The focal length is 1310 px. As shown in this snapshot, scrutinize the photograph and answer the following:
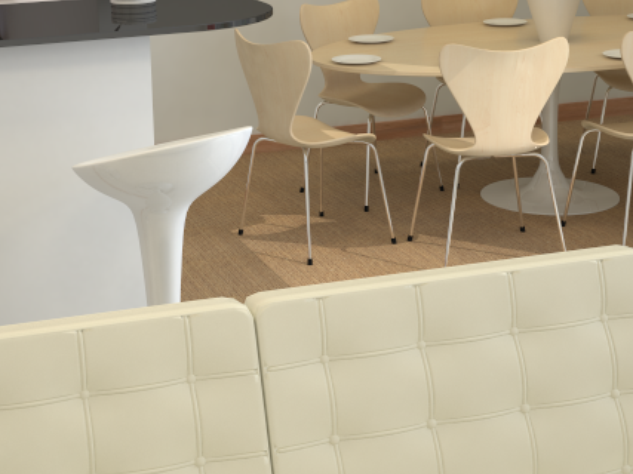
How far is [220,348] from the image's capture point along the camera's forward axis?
2.25 metres

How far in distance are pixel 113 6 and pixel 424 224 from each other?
2359 millimetres

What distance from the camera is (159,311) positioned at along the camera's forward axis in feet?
7.35

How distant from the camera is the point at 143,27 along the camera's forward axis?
11.2 feet

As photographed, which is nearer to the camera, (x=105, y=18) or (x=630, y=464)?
(x=630, y=464)

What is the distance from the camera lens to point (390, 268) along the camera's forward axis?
17.3 ft

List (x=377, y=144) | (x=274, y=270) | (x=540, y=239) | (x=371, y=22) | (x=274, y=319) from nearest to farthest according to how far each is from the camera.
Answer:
1. (x=274, y=319)
2. (x=274, y=270)
3. (x=540, y=239)
4. (x=371, y=22)
5. (x=377, y=144)

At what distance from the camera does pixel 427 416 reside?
239cm

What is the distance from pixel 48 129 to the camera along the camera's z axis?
11.4 ft

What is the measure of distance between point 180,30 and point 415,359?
139cm

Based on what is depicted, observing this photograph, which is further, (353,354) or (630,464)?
(630,464)

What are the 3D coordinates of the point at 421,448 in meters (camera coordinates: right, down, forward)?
(0.18, 0.36, 2.38)

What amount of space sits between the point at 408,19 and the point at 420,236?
6.30 ft

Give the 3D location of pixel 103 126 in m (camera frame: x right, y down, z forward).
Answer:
(-0.58, -0.30, 3.54)

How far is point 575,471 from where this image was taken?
2479 millimetres

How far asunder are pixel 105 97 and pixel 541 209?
2962 mm

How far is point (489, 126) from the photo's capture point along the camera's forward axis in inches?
201

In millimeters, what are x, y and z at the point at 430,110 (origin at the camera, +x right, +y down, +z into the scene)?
(634, -708, 7400)

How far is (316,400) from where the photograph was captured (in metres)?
2.31

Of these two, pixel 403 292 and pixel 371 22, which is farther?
pixel 371 22

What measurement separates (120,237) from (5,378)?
1534mm

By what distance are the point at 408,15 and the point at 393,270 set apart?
2.35 meters

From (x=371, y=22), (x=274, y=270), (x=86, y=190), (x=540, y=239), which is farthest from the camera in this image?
(x=371, y=22)
